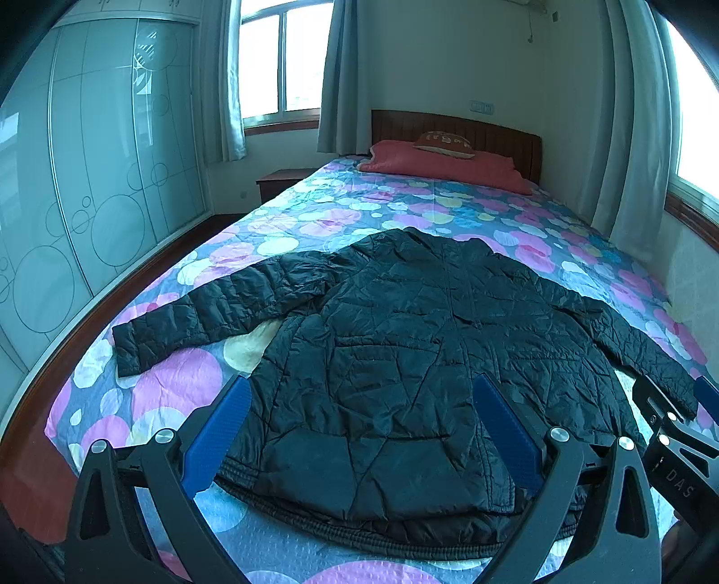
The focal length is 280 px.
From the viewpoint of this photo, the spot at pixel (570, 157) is 108 cm away.
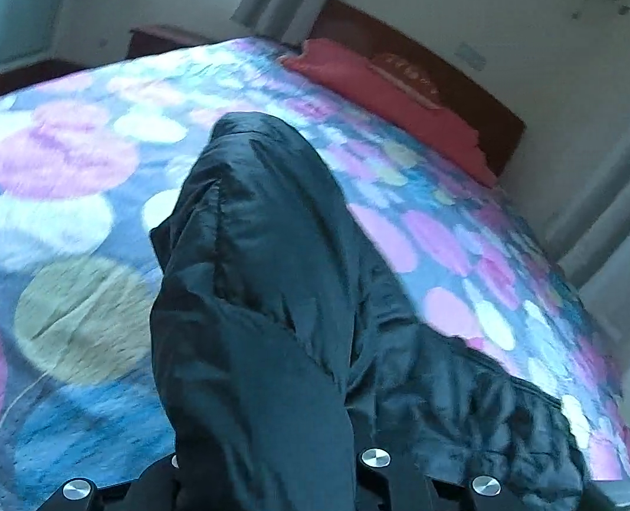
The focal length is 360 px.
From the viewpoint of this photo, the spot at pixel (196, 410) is 7 cm away.
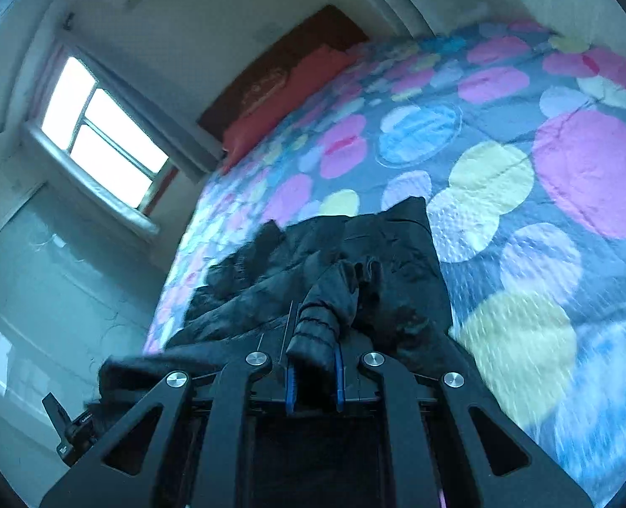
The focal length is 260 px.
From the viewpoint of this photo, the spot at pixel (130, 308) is 191 cm away.
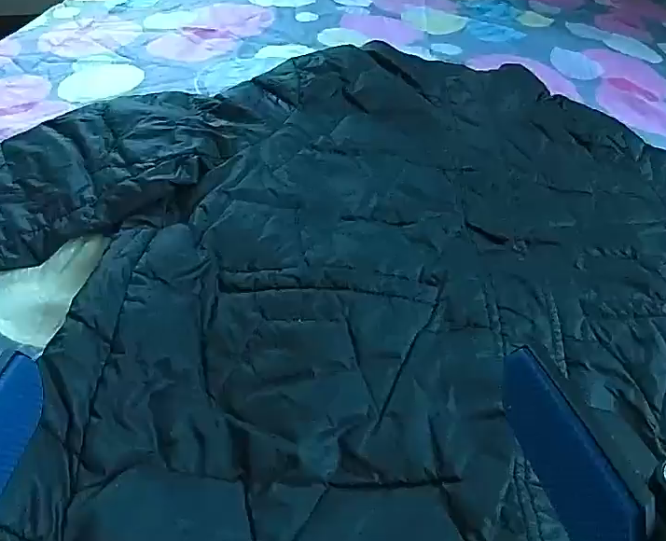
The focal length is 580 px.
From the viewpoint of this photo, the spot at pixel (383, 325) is 33 cm away.
